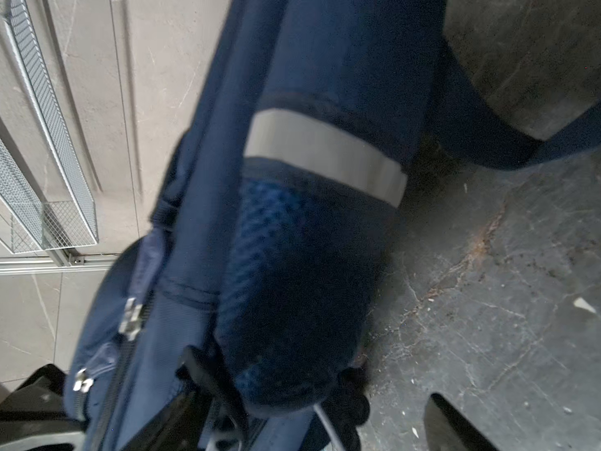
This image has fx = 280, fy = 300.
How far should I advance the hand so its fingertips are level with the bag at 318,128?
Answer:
2.9 centimeters
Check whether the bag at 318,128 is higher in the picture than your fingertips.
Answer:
yes
